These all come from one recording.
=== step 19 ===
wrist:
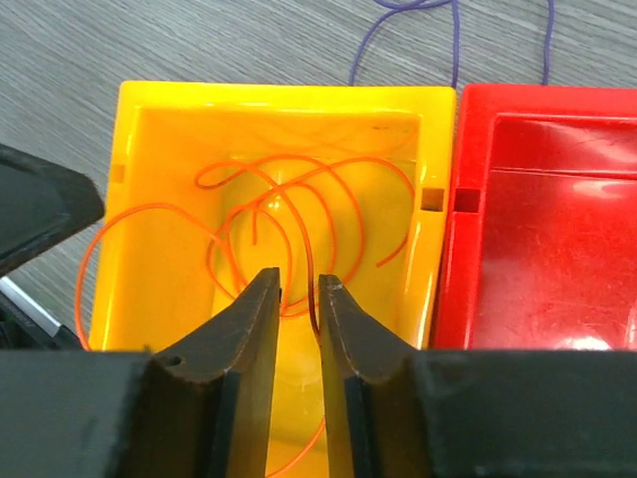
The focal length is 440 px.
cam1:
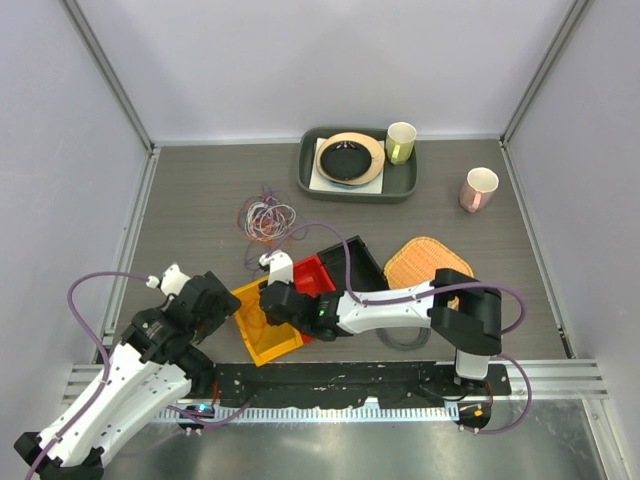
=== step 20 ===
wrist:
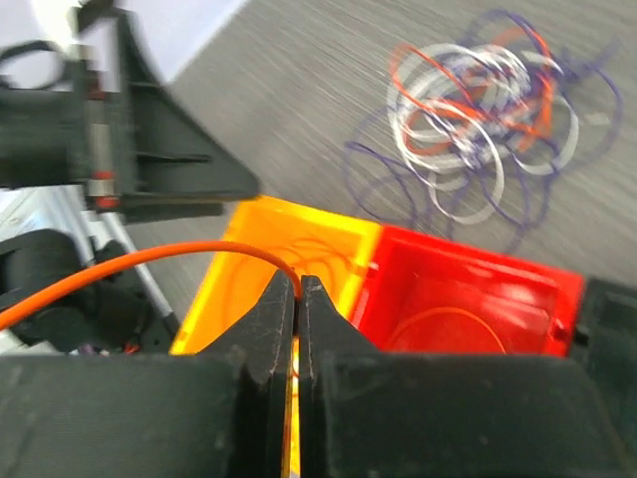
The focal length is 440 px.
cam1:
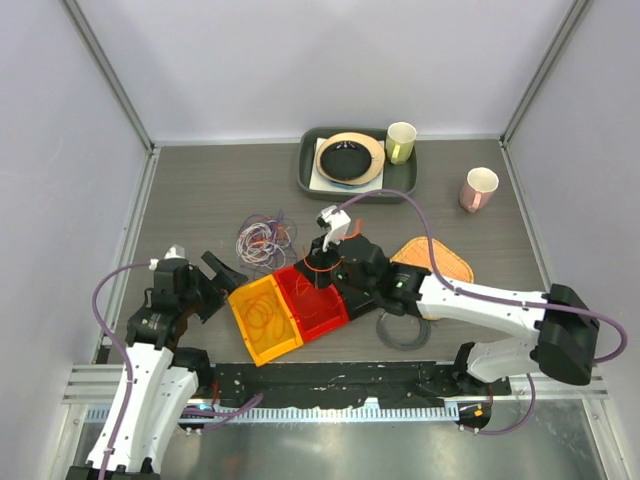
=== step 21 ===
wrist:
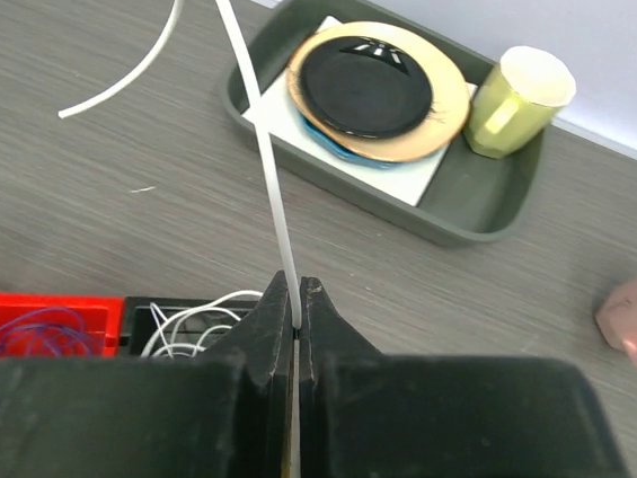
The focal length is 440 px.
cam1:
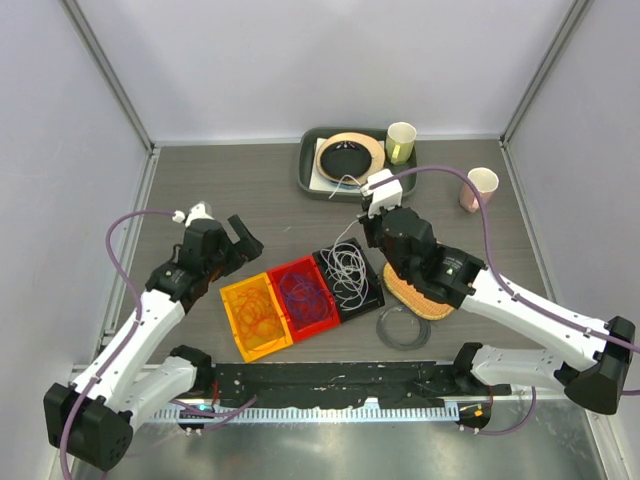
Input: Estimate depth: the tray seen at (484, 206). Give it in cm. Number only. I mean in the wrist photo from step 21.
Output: 51.1
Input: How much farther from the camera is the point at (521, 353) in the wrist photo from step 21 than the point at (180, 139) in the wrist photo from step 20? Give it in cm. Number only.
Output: 21.1
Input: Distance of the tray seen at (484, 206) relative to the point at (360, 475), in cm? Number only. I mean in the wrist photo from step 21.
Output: 51.9
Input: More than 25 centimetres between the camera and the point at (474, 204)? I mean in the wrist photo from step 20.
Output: yes
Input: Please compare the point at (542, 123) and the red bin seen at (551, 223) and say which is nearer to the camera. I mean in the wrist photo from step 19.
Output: point at (542, 123)
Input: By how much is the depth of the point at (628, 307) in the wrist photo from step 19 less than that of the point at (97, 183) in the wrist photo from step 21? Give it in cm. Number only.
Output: 26.7
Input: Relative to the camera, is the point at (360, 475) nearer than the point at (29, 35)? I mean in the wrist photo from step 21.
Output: yes
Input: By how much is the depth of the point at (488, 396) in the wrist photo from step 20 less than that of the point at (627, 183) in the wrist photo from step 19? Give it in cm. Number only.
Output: 15.1
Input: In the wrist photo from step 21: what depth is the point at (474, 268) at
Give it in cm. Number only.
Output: 48.8
